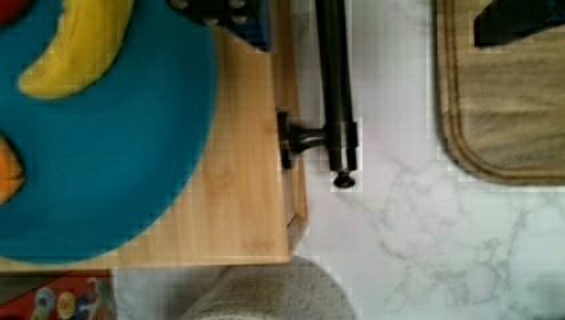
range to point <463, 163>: 354 mm.
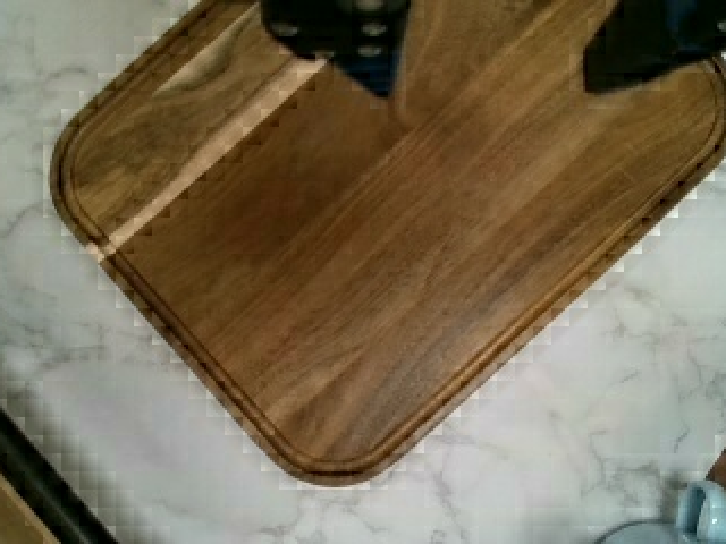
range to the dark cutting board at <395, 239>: 449 mm.
